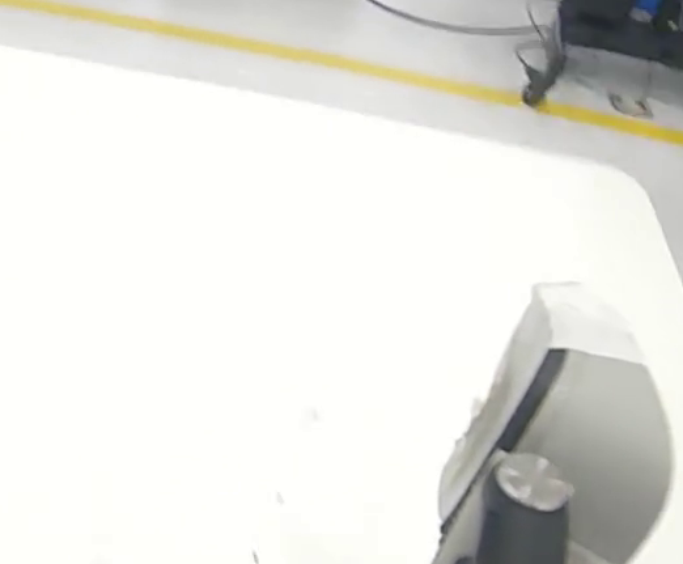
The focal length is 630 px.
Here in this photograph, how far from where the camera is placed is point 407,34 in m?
2.390

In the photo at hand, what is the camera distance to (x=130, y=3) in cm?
215.5

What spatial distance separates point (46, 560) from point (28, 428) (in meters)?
0.061

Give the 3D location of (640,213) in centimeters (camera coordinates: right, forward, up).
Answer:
(20.5, 50.3, 4.8)

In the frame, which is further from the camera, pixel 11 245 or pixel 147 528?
pixel 11 245

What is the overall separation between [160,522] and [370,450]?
0.107 meters

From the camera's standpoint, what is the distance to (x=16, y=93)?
42.0 cm

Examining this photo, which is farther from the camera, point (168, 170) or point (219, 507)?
point (168, 170)

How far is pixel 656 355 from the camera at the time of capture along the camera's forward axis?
1.338 ft

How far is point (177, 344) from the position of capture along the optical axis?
0.316 metres

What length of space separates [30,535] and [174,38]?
207.1 centimetres

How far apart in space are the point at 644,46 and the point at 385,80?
0.815 metres

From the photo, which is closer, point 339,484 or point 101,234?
point 339,484

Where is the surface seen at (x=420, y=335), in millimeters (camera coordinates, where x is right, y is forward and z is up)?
(43, 368, -29)

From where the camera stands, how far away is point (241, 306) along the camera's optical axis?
345 millimetres

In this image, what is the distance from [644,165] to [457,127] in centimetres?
53.6

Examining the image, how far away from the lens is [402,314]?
375 millimetres

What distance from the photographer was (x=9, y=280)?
12.19 inches

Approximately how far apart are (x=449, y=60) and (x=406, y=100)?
13.94 inches

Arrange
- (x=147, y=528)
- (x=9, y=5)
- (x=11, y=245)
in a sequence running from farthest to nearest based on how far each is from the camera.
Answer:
(x=9, y=5), (x=11, y=245), (x=147, y=528)

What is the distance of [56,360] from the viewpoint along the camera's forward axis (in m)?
0.287

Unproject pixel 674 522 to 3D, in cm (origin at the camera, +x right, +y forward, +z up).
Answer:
(15.4, 33.3, -11.3)

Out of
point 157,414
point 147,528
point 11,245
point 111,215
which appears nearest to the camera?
point 147,528
